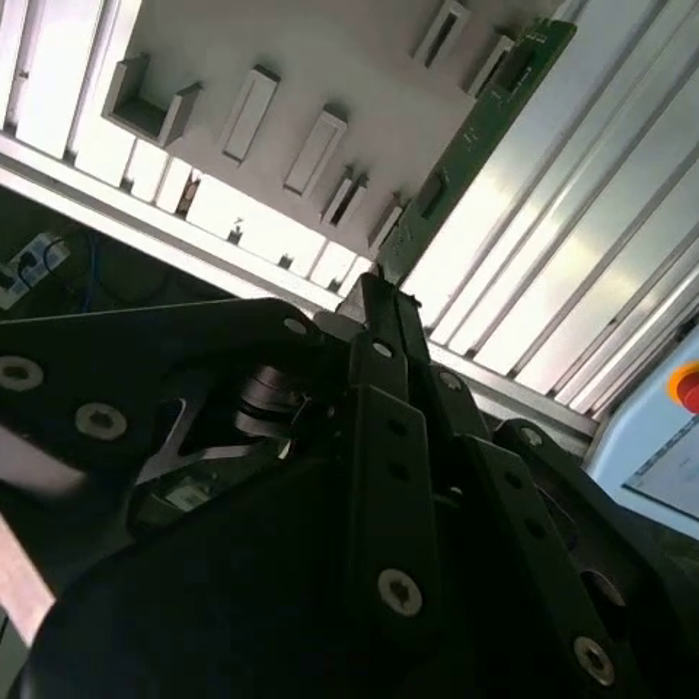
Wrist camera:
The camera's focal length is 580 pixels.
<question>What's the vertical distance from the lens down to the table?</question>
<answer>38.5 cm</answer>
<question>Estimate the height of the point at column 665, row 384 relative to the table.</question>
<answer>3.2 cm</answer>
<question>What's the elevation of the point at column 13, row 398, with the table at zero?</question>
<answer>33.0 cm</answer>
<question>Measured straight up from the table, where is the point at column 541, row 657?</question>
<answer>34.6 cm</answer>
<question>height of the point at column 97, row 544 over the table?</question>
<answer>33.8 cm</answer>
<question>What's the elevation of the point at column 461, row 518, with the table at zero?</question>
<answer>31.8 cm</answer>
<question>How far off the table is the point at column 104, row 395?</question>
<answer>32.3 cm</answer>
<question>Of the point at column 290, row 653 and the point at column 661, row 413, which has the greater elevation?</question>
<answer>the point at column 290, row 653</answer>
